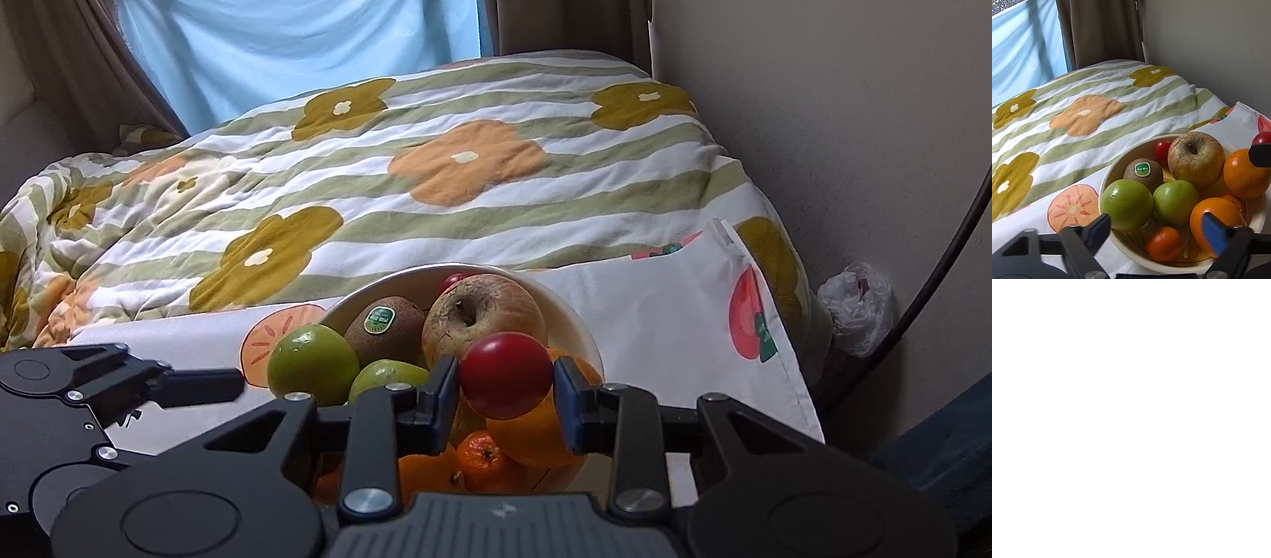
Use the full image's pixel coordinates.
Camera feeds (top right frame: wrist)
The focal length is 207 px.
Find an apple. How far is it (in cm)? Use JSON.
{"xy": [1195, 158], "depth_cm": 22.9}
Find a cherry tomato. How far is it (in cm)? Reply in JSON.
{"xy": [1162, 149], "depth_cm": 28.3}
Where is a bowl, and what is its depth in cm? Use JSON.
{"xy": [1260, 216], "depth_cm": 20.6}
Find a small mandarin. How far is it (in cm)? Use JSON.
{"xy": [1163, 242], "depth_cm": 18.9}
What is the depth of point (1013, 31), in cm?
84.9
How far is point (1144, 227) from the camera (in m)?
0.22
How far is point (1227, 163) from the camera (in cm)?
22.2
